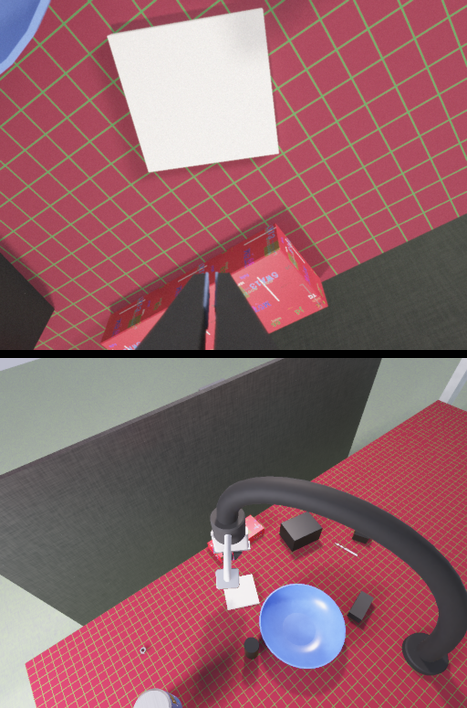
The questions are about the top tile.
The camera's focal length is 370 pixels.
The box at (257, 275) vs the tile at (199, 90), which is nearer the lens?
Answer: Should be the tile.
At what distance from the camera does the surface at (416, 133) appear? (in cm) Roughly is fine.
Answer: The camera is 24 centimetres from the surface at (416, 133).
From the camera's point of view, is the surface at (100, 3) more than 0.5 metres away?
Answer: No
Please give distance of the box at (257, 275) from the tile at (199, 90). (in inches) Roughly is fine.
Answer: 5 inches or so.
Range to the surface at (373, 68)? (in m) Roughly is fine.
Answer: 0.22 metres from the camera.
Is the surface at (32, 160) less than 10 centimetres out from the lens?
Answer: No
